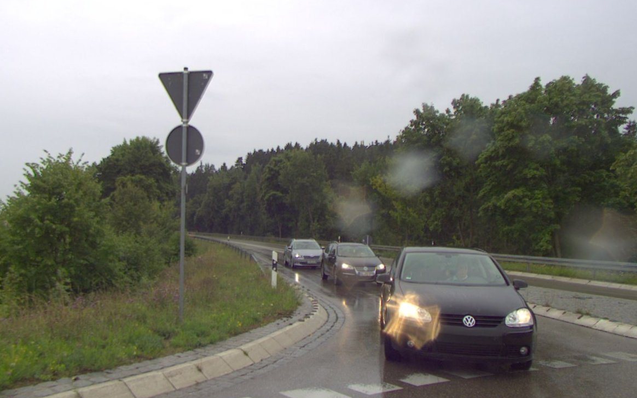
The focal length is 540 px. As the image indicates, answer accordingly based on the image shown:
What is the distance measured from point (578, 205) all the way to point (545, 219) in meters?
9.71

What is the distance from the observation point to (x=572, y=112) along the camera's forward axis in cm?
4201

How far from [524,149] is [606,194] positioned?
563 centimetres

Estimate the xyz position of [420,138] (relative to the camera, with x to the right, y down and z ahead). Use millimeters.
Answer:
(7825, -4459, 44613)

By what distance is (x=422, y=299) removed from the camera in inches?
266

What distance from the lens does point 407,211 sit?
52815mm

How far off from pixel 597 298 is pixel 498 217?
31842mm

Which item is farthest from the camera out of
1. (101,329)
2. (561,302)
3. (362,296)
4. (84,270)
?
(362,296)

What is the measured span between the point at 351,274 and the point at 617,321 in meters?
9.20

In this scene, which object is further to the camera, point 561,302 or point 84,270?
point 84,270

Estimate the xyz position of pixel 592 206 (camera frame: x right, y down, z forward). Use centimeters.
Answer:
(1740, 55, 3760)

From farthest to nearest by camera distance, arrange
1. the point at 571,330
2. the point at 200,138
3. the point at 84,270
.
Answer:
the point at 84,270, the point at 571,330, the point at 200,138

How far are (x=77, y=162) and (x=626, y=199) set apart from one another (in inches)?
1274

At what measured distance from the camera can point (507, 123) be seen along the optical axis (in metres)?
37.8

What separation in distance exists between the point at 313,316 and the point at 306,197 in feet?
213

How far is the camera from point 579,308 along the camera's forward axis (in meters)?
11.7

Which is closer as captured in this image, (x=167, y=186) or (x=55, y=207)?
(x=55, y=207)

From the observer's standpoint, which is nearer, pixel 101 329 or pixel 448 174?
pixel 101 329

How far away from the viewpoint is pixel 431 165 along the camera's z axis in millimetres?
43486

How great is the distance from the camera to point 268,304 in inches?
385

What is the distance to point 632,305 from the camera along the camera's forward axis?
40.8 feet

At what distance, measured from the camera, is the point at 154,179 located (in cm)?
7151

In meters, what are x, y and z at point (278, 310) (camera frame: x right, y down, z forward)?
(-0.75, 1.97, 9.84)
